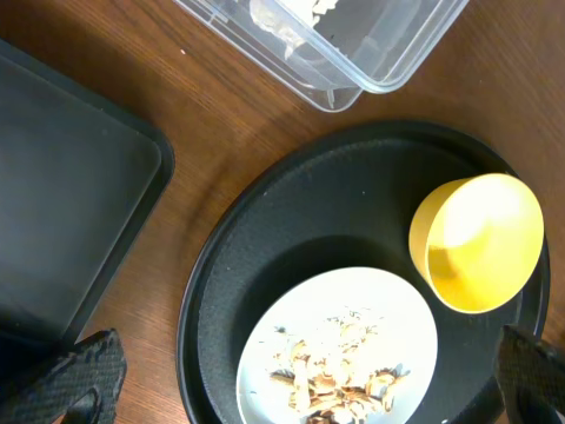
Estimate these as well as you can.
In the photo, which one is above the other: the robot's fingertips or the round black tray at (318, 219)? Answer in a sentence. In the photo, the round black tray at (318, 219) is above the robot's fingertips.
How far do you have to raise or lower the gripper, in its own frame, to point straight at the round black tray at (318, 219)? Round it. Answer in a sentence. Go 3 in down.
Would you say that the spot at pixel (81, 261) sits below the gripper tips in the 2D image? No.
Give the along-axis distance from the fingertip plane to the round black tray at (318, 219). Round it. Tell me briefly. Close to 8 in.
